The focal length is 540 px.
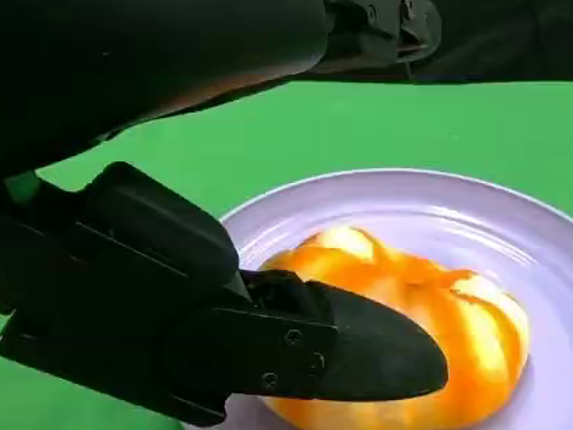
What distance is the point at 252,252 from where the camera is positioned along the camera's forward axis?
0.256m

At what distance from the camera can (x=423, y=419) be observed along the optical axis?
16.6cm

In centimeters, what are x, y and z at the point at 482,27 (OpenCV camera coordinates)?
(31.7, -30.4, 83.0)

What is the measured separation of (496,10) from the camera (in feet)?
2.656

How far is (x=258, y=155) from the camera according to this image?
1.182ft

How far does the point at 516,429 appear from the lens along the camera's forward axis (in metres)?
0.176

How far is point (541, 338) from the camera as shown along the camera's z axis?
20.8cm

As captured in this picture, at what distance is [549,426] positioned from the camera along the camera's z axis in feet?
0.579

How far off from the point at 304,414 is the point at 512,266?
0.440 ft

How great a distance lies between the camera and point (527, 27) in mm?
814

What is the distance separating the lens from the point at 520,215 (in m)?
0.258

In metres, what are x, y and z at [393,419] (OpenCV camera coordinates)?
(0.033, 0.064, 0.164)

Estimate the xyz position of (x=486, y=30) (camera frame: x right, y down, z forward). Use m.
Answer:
(0.324, -0.300, 0.831)
